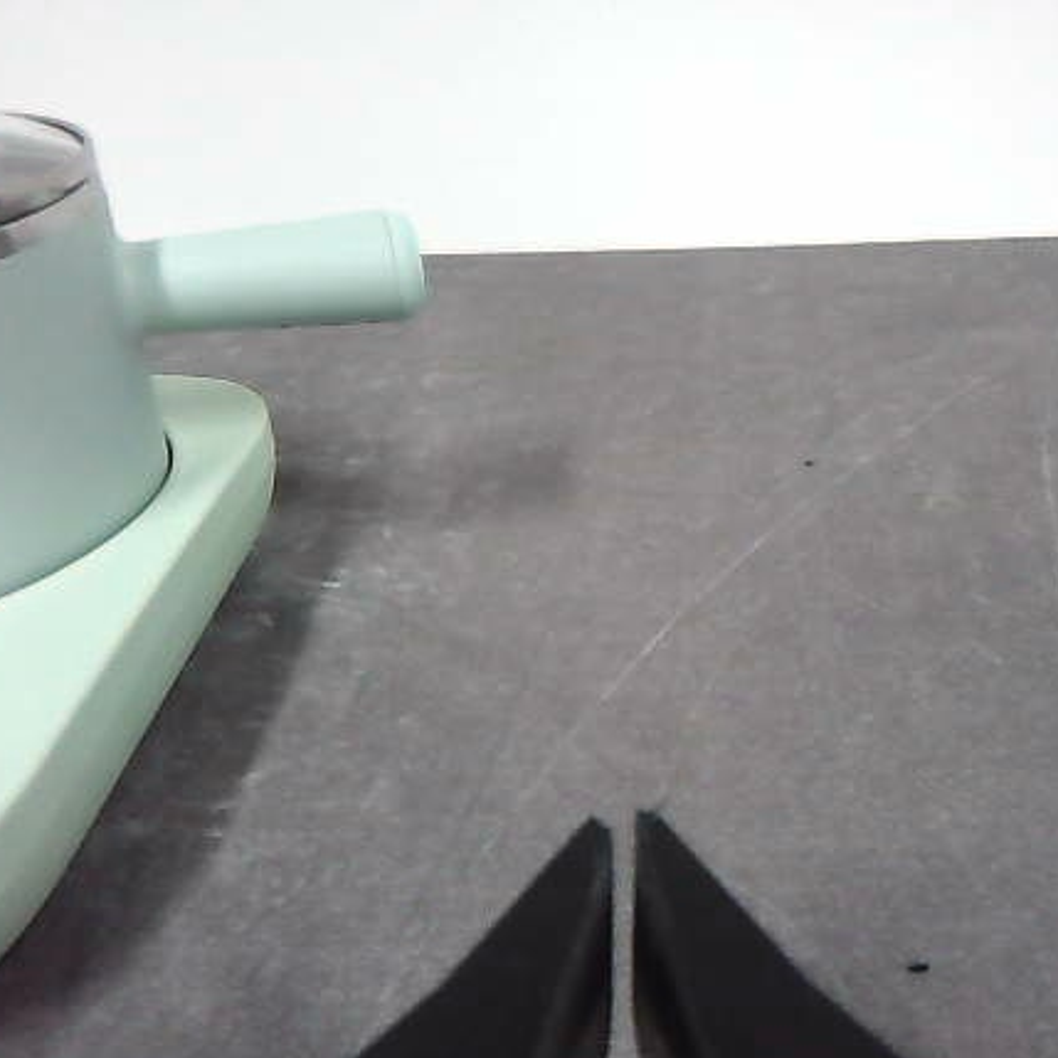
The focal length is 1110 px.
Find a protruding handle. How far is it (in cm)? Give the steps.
Position in the image: (279, 270)
Opposite edges: (128, 291), (422, 261)
Size in the image = sqrt((422 - 128)^2 + (291 - 261)^2) = 296 px
Physical size: about 8.0 cm
Depth = focal length * physical size / size in the image = 1110 * 8.0 / 296 = 30.0 cm
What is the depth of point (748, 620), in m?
0.36
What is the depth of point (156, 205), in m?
0.69
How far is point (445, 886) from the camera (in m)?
0.27
